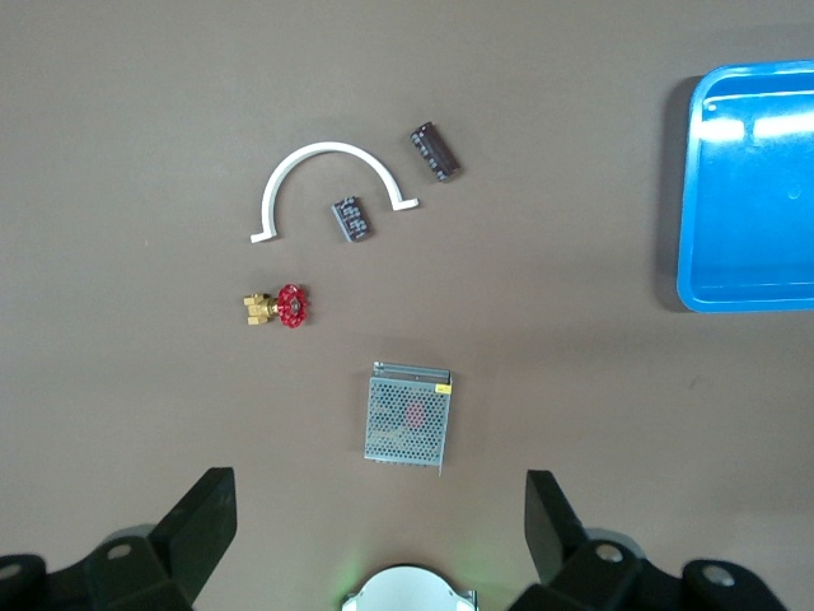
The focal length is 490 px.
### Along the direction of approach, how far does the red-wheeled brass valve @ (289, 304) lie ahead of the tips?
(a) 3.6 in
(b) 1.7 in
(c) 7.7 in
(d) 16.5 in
(d) 16.5 in

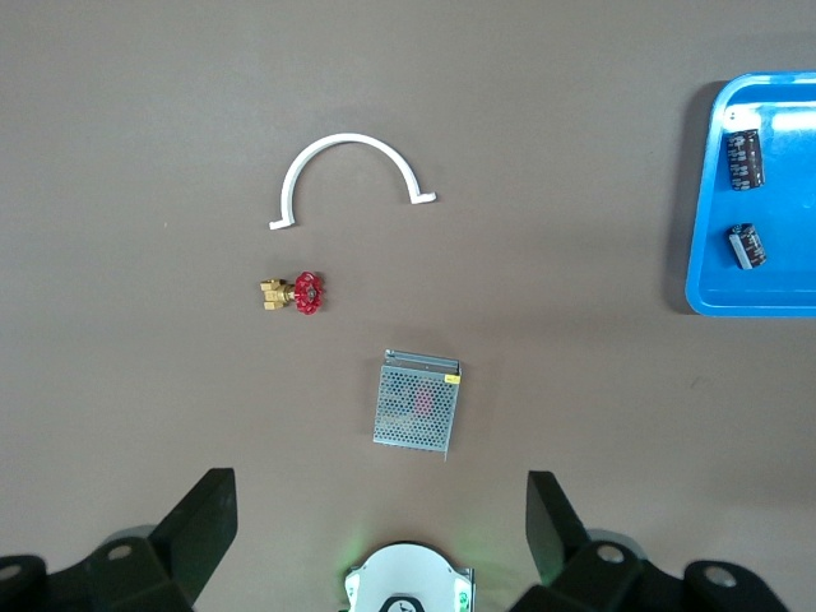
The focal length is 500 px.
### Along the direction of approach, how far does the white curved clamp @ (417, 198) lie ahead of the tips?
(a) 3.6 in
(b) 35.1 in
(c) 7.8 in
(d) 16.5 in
(d) 16.5 in

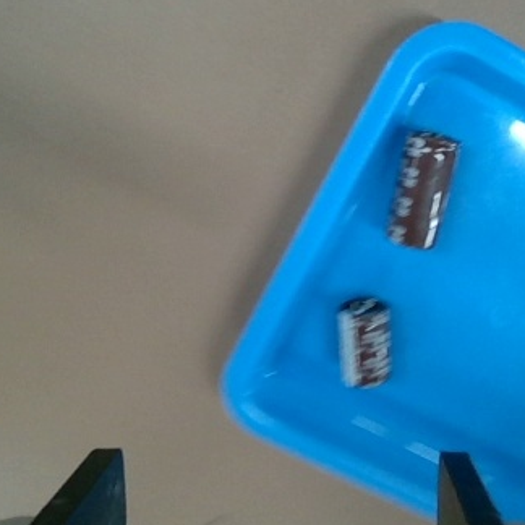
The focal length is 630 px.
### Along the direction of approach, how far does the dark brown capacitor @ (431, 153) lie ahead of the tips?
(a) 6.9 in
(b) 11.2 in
(a) 6.9 in

